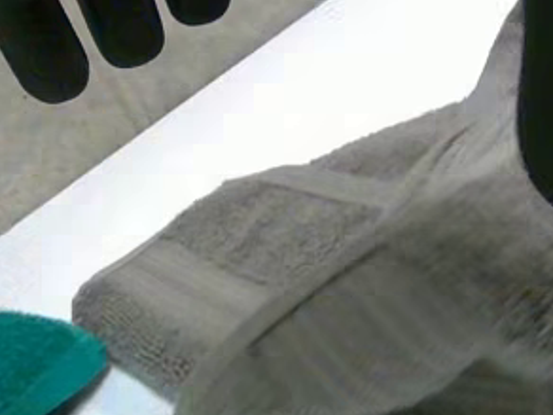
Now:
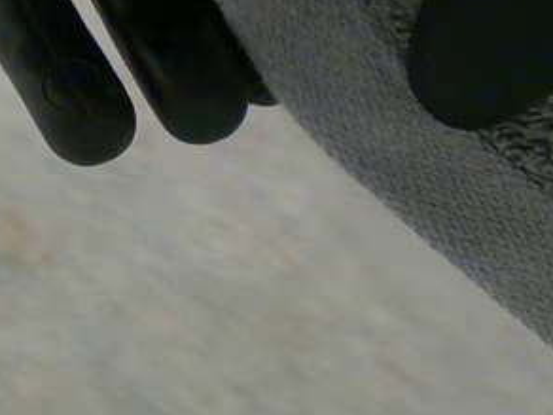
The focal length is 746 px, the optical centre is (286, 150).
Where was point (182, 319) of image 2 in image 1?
out of view
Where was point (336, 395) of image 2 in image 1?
out of view
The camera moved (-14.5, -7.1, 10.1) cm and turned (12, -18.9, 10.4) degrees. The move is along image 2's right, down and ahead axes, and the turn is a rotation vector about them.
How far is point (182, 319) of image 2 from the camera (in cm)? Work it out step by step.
Same point in image 1: out of view, so can't triangulate
Depth ≈ 54.3 cm
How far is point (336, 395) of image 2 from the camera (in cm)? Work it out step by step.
Same point in image 1: out of view, so can't triangulate
Depth ≈ 55.5 cm
